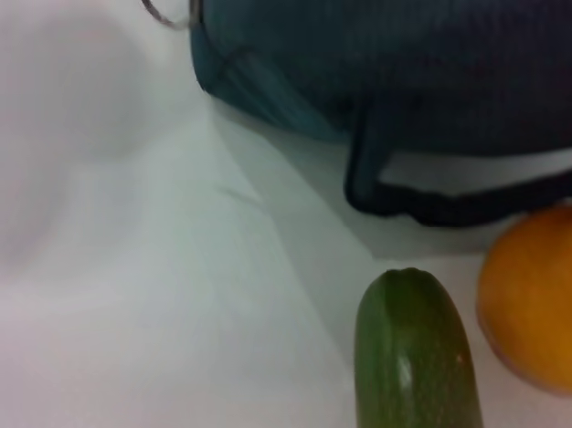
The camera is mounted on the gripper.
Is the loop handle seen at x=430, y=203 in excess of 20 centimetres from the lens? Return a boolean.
True
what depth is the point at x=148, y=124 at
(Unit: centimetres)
About 32.2 centimetres from the camera.
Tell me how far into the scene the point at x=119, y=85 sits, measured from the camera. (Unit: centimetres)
33.5 centimetres or so.
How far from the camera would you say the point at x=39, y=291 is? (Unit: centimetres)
Close to 28.3 centimetres.
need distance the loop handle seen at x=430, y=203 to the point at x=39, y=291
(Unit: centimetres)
19.8 centimetres or so.
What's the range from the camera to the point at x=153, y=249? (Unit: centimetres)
Depth: 28.7 centimetres.
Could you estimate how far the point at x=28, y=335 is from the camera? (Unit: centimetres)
27.4 centimetres or so.
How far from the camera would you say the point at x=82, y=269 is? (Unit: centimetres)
Looks like 28.6 centimetres.
